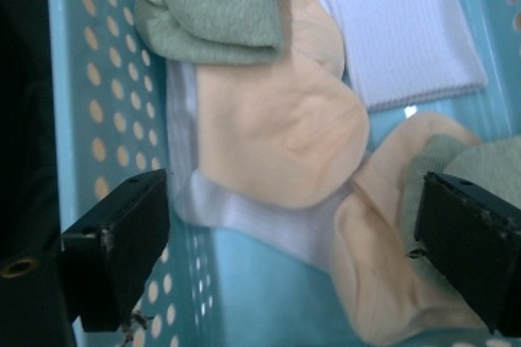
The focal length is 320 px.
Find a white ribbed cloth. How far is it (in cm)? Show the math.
Pixel: (414, 64)
Endpoints: (346, 56), (470, 31)
Size in the image = sqrt((470 - 346)^2 + (56 - 31)^2) = 126 px
Physical size ≈ 6.9 cm
Distance from the camera = focal length * physical size / size in the image = 320 * 6.9 / 126 = 17.5 cm
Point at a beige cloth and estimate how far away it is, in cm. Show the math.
Pixel: (284, 119)
Endpoints: (199, 106), (361, 102)
Size in the image = sqrt((361 - 199)^2 + (106 - 102)^2) = 162 px
Physical size ≈ 8.3 cm
Distance from the camera = focal length * physical size / size in the image = 320 * 8.3 / 162 = 16.4 cm
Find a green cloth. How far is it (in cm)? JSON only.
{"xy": [209, 32], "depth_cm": 14.1}
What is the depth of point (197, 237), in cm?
17.7
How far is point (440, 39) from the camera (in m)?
0.17
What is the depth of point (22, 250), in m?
0.22
